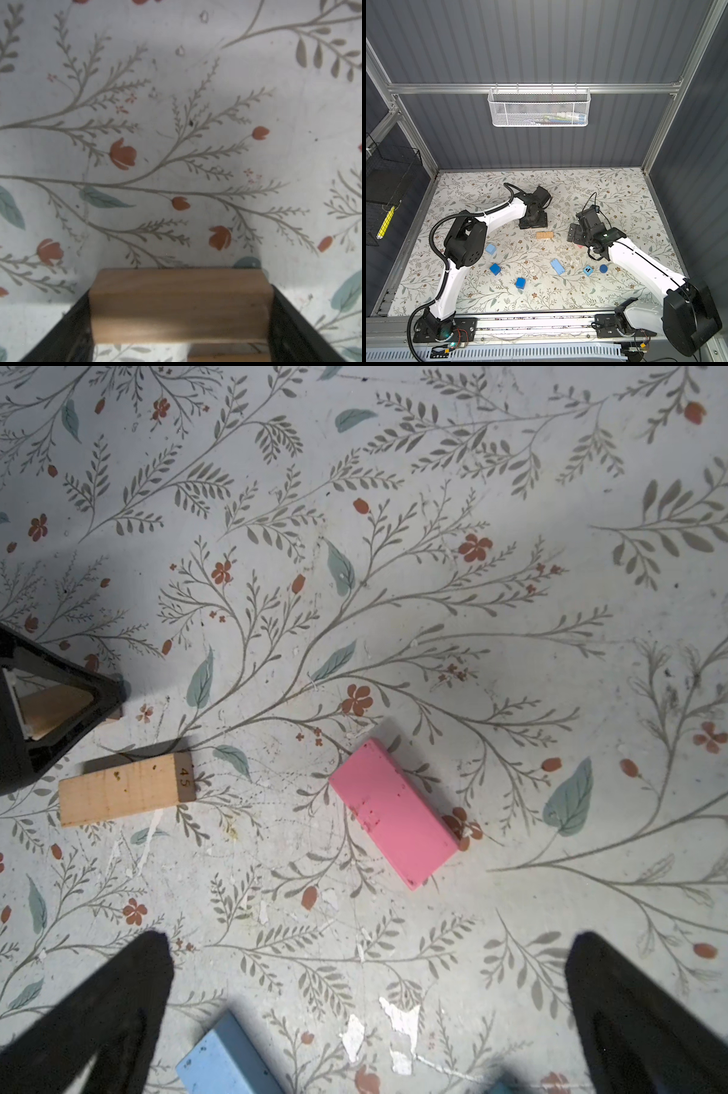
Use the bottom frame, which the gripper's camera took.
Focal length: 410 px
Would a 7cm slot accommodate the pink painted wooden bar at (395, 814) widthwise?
yes
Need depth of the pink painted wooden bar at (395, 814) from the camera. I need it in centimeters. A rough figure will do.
18
